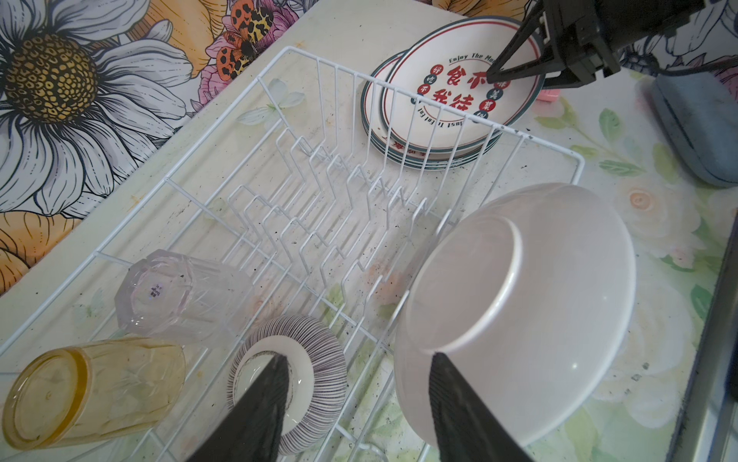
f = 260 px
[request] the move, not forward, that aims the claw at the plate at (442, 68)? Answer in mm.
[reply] Right: 126 millimeters, up: 106 millimeters.
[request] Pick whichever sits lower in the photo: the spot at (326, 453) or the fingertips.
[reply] The spot at (326, 453).
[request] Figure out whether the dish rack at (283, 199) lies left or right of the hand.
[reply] Left.
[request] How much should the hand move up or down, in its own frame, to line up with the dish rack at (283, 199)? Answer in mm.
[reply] Down: 50 millimeters.
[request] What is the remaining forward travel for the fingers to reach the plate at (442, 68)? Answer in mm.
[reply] Approx. 369 millimeters.
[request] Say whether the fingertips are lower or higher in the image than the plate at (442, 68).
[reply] Lower.
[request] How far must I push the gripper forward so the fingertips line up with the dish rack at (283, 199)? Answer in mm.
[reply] Approx. 282 millimeters.
